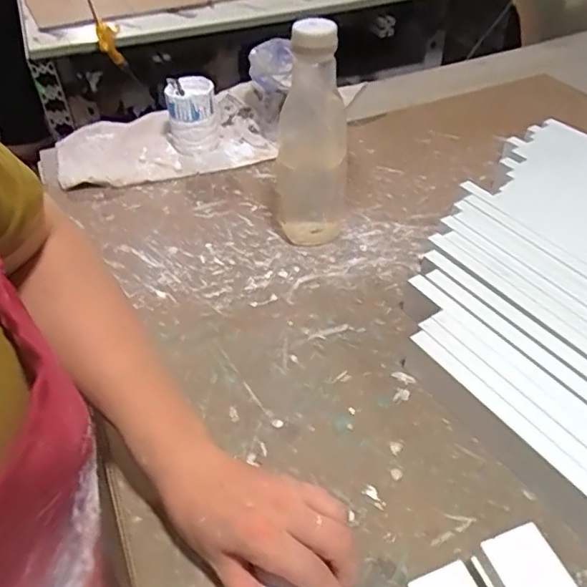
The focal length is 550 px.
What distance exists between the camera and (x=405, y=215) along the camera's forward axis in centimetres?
70.6

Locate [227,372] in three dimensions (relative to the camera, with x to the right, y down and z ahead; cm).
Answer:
(-6.0, 7.2, 50.4)

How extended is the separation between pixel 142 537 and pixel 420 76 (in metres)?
0.928

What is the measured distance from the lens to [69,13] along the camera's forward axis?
1947 millimetres

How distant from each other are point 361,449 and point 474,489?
9.0cm

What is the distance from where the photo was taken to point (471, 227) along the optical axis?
1.986 feet

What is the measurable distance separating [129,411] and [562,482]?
303mm

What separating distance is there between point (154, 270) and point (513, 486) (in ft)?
1.360

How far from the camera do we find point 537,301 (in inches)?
20.11

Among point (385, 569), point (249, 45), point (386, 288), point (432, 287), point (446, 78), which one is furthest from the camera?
point (249, 45)

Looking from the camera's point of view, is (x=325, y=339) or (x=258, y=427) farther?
(x=325, y=339)

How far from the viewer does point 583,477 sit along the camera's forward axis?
1.245ft

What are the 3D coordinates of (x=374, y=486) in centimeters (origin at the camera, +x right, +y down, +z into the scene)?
(6.2, 14.7, 42.0)

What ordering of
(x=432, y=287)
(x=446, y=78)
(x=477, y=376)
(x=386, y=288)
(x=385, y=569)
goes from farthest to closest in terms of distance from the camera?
(x=446, y=78)
(x=386, y=288)
(x=432, y=287)
(x=477, y=376)
(x=385, y=569)

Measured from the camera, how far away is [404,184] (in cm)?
77.1

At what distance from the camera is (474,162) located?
2.600 feet

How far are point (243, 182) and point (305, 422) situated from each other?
405mm

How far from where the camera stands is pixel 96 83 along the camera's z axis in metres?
1.921

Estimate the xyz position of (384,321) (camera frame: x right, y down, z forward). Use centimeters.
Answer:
(9.1, 2.7, 55.1)

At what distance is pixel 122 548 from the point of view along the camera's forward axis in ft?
1.256

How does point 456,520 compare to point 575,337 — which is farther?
point 575,337

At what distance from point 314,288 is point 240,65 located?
154.6 centimetres

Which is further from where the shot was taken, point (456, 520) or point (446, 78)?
point (446, 78)
